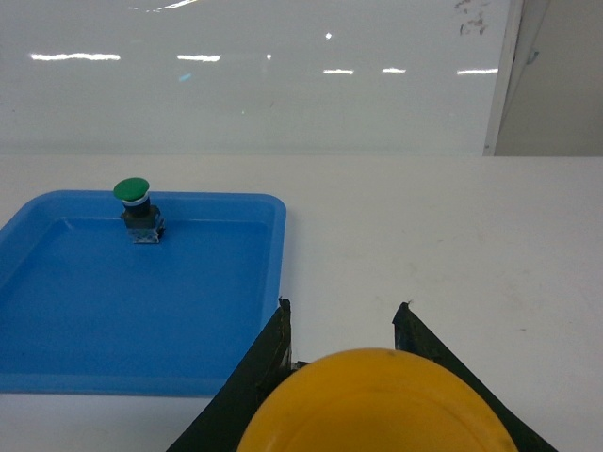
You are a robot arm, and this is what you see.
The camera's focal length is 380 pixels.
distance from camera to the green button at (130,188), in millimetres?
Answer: The green button at (130,188) sits about 409 millimetres away.
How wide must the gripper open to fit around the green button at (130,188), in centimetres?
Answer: Best guess: 3.8 centimetres.
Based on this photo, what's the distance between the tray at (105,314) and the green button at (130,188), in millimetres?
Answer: About 135 millimetres apart.
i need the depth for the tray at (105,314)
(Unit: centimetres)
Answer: 38.0 centimetres, roughly.
